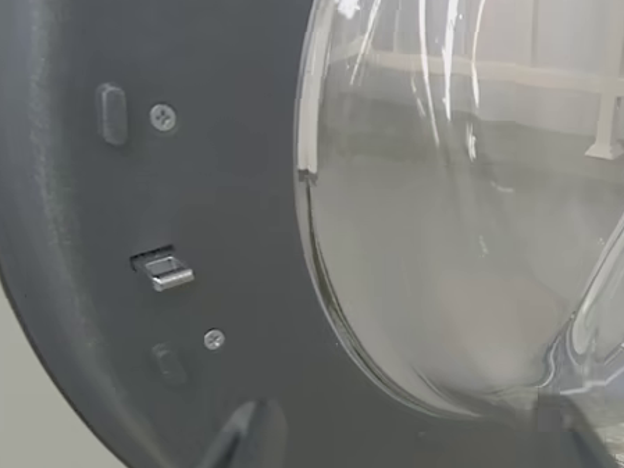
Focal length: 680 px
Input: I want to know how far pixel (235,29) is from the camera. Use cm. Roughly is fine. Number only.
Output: 21
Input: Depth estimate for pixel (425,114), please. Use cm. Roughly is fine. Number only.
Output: 24
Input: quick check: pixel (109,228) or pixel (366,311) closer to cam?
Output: pixel (109,228)
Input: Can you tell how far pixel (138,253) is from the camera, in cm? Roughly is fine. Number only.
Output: 22
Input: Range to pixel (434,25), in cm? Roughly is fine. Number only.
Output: 23
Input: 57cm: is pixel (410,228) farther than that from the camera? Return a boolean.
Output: false
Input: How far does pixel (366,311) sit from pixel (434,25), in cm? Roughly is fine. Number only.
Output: 11
